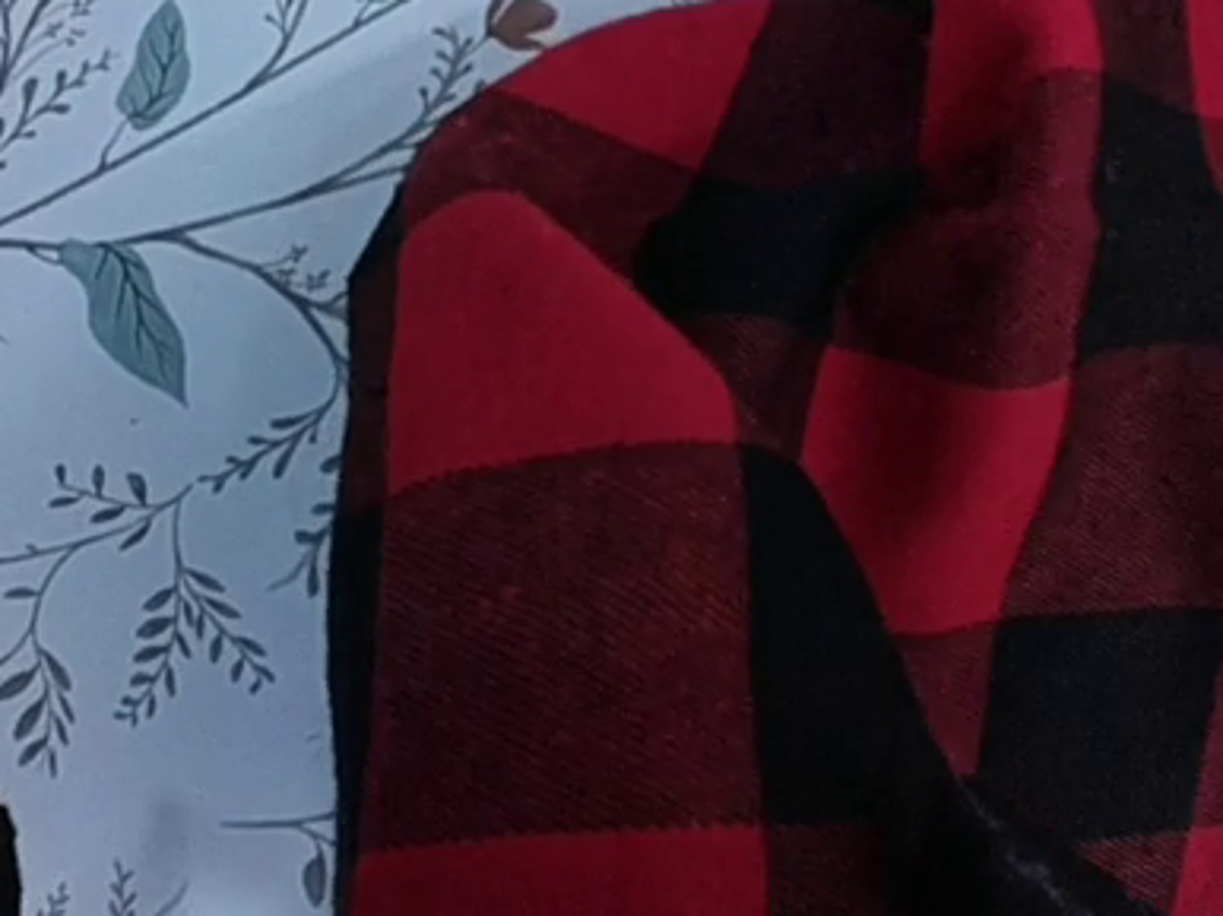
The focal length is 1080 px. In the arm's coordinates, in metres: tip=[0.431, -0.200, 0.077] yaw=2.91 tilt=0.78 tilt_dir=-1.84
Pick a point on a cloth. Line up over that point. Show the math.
Cloth: pixel (1012, 270)
Going straight down, the gripper lands at: (466, 849)
Offset right in the image ≈ 0.065 m
Offset up in the image ≈ 0.060 m
Image right, in the arm's axes = (cos(yaw), sin(yaw)) = (cos(2.91), sin(2.91)) = (-0.973, 0.230)
Image up, in the arm's axes = (-sin(yaw), cos(yaw)) = (-0.230, -0.973)
Move = offset right × image right + offset up × image up = 0.065 × (-0.973, 0.230) + 0.060 × (-0.230, -0.973) = (-0.077, -0.043) m
Target = tip + move = (0.431, -0.200) + (-0.077, -0.043) = (0.354, -0.243) m
Length of the move = √((-0.077)² + (-0.043)²) = 0.088 m
Lined up to begin with (within 0.02 m)? 0.088 ≥ 0.02, so no
